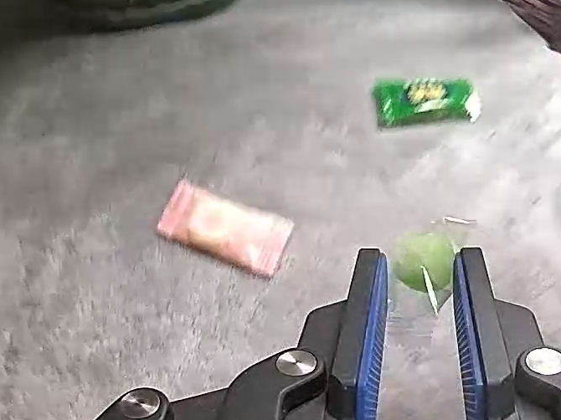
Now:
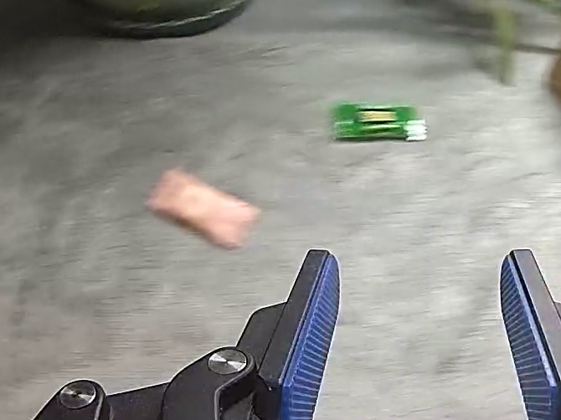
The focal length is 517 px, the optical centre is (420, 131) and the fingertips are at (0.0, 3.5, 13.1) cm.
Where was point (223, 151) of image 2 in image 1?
[243, 154]
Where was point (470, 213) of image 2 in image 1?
[554, 199]
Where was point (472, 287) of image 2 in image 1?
out of view
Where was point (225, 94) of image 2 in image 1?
[238, 85]
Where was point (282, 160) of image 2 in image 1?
[317, 158]
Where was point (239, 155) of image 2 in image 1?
[264, 157]
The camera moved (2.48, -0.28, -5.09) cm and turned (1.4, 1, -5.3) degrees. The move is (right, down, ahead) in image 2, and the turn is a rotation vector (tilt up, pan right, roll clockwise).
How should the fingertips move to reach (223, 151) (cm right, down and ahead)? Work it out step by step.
Same point in image 1: (243, 154)
Lens distortion: small
With the camera's turn undone = (243, 154) rotated by (-1.4, -1, 5.3) degrees = (231, 150)
Disparity in x = 231 - 223 = 8 px, too small to triangulate
Estimated depth ≈ 25.5 cm
Right of the camera ≈ -10.3 cm
Down from the camera ≈ 1.0 cm
From the fingertips = (right, down, depth) - fingertips = (-10.3, 1.0, 25.5) - (0.0, 3.5, 13.1) = (-10.3, -2.5, 12.4) cm
Between the fingers? no
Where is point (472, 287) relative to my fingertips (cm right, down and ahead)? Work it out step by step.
Same point in image 1: out of view, so can't triangulate
Estimated depth ≈ 23.8 cm
Right of the camera ≈ 2.5 cm
Down from the camera ≈ 7.5 cm
From the fingertips = (right, down, depth) - fingertips = (2.5, 7.5, 23.8) - (0.0, 3.5, 13.1) = (2.5, 4.0, 10.7) cm
Between the fingers? no
